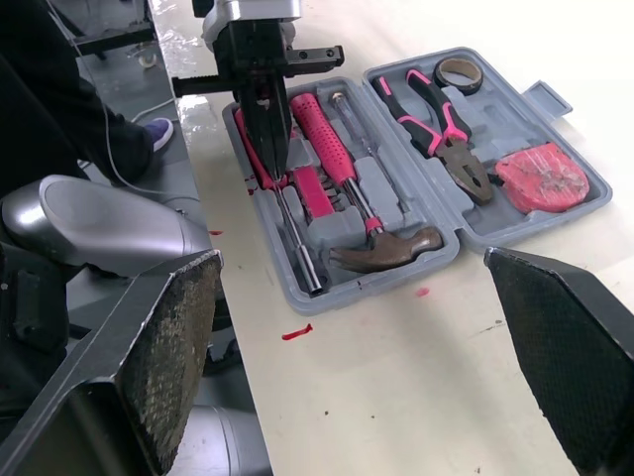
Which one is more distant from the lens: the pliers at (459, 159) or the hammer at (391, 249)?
pliers
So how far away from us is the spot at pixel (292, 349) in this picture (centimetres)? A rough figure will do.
24
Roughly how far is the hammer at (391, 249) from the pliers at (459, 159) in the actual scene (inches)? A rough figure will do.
4
